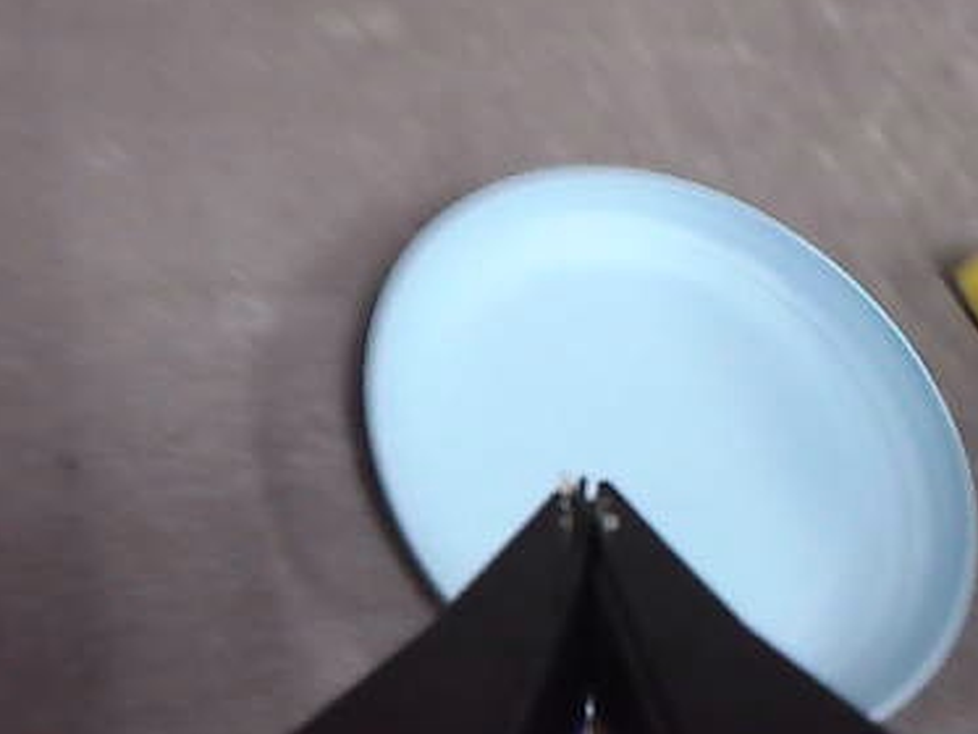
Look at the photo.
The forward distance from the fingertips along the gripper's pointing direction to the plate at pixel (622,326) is 258 mm.
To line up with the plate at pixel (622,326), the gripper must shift right.
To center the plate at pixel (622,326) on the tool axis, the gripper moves 12 mm to the right and 84 mm down.
